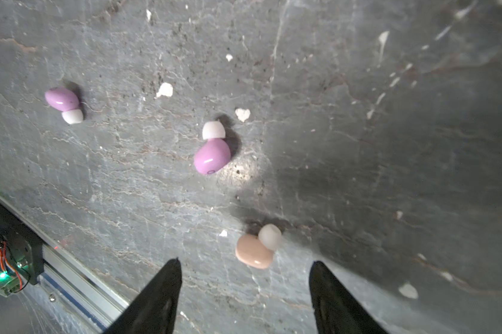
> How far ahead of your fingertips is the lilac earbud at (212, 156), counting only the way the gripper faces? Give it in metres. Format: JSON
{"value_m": 0.030}
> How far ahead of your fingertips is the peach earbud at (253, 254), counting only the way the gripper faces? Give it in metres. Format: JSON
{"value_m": 0.016}
